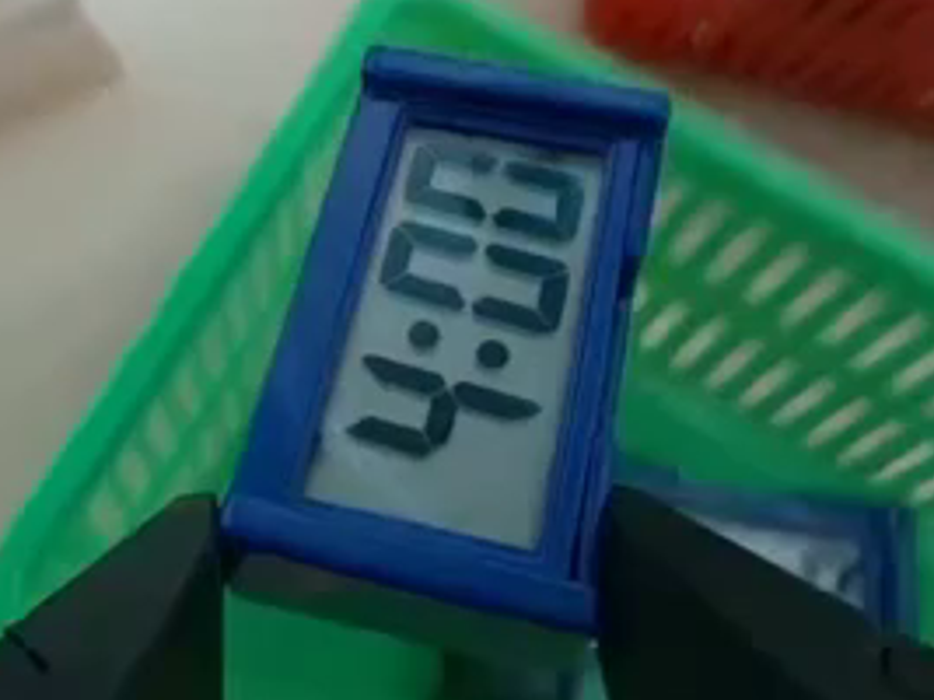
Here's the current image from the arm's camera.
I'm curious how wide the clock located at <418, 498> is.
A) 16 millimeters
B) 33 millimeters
B
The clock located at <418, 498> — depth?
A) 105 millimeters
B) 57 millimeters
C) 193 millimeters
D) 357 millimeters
A
